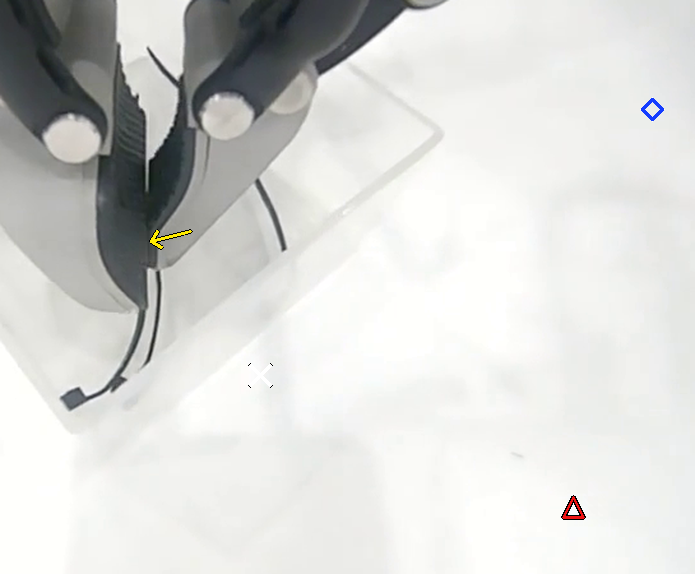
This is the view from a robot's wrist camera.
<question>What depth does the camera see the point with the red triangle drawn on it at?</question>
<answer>15.1 cm</answer>
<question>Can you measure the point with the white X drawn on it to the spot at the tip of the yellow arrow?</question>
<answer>4.6 cm</answer>
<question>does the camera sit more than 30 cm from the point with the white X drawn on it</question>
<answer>nope</answer>
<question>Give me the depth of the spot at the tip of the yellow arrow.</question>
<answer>11.1 cm</answer>
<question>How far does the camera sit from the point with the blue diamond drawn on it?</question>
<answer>22.1 cm</answer>
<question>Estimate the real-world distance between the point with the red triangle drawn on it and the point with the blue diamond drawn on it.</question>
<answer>13.3 cm</answer>
